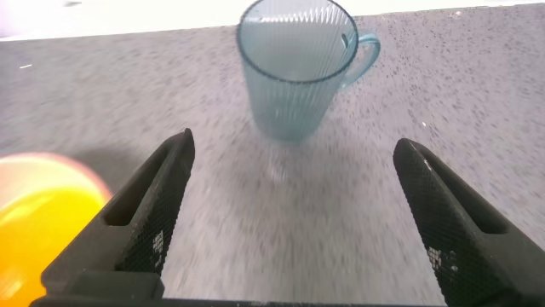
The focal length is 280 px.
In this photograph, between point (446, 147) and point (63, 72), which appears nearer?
point (446, 147)

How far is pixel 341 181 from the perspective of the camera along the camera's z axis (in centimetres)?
26.2

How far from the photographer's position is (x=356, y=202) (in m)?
0.254

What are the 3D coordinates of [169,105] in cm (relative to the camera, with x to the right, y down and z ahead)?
(-10.5, -5.4, 28.9)

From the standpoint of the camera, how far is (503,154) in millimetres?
275

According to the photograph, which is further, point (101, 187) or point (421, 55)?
point (421, 55)

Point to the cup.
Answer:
[295,74]

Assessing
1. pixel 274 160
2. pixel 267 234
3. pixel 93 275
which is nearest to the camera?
pixel 93 275

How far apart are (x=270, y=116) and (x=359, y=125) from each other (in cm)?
10.8

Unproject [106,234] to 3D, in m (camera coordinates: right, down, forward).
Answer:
(-0.044, 0.021, 0.073)

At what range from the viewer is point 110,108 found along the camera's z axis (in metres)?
0.287

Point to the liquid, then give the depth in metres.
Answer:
(38, 230), 0.220 metres

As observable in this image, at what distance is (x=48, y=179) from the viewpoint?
203mm

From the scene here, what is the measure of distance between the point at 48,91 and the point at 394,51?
387mm

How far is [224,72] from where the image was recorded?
306 millimetres

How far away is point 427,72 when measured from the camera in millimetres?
312

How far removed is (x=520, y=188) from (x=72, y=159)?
433mm

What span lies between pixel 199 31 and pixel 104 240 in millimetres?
310

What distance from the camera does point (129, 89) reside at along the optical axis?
296 millimetres
